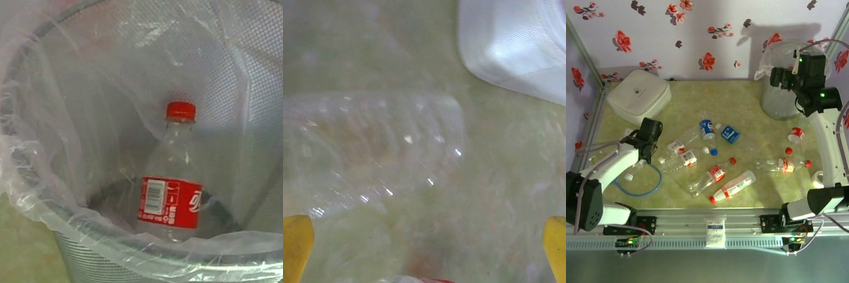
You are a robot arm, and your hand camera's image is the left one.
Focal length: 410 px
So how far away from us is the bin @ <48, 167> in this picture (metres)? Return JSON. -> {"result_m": 0.243}
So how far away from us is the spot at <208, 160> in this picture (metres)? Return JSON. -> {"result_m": 0.504}
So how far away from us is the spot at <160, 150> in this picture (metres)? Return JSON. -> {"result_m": 0.462}
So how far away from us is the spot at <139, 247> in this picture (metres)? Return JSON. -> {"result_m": 0.207}
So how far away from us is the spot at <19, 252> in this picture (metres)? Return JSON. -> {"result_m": 0.489}
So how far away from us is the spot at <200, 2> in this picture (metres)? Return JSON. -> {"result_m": 0.373}
